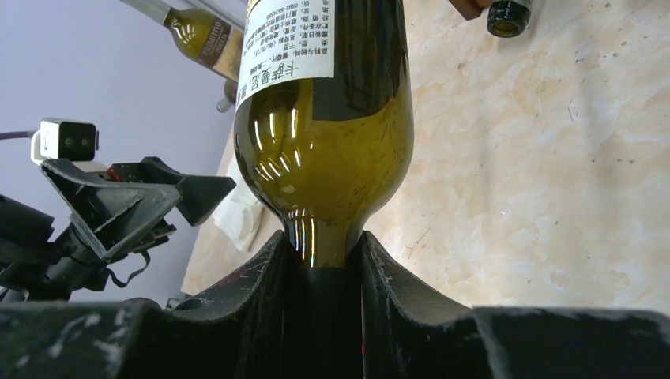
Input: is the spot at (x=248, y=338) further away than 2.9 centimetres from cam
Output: yep
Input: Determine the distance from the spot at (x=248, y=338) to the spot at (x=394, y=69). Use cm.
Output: 10.1 centimetres
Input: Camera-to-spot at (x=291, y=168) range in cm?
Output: 11.5 centimetres
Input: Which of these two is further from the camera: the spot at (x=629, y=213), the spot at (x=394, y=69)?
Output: the spot at (x=629, y=213)
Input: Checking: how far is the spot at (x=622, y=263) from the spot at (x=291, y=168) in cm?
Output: 18.3 centimetres
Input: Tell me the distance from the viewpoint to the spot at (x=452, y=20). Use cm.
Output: 34.9 centimetres
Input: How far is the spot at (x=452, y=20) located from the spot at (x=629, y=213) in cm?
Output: 25.5 centimetres
